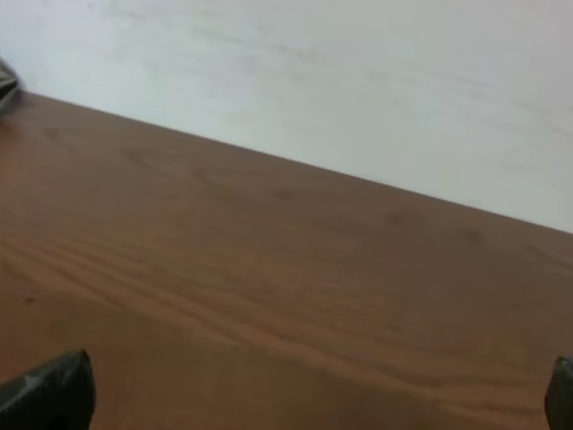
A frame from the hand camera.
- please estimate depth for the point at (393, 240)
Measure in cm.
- 48.1 cm
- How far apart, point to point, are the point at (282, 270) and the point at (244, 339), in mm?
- 92 mm
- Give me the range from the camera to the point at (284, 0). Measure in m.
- 0.540 m
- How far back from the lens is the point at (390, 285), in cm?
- 41.2 cm
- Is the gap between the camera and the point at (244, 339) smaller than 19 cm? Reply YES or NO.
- NO
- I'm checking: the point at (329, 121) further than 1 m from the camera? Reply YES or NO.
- NO
